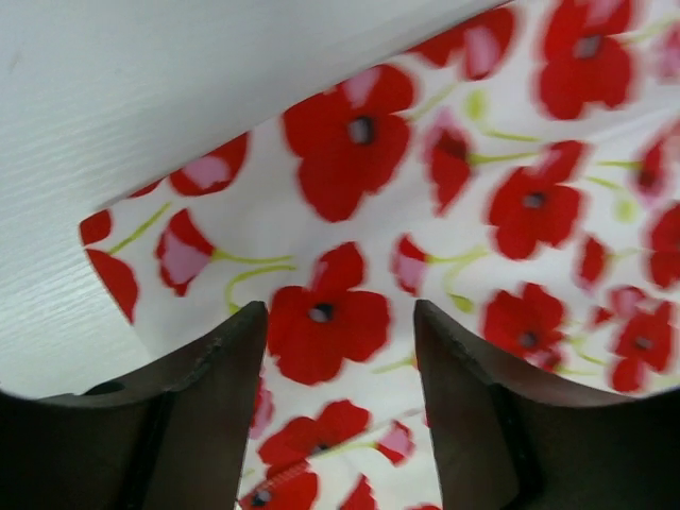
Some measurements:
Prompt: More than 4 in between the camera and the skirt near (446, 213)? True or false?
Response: True.

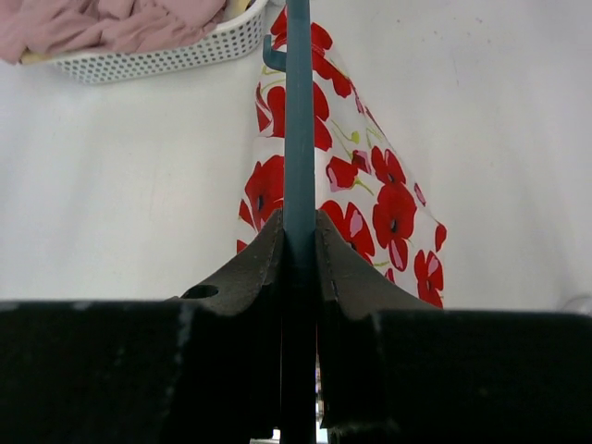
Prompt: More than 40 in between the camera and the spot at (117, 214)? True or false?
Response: False.

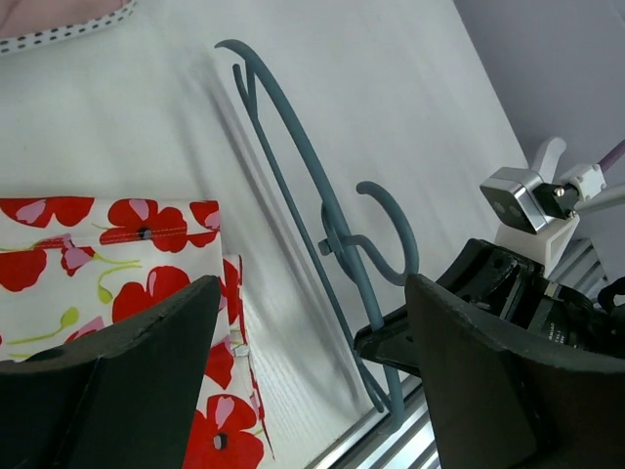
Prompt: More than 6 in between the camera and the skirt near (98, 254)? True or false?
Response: True.

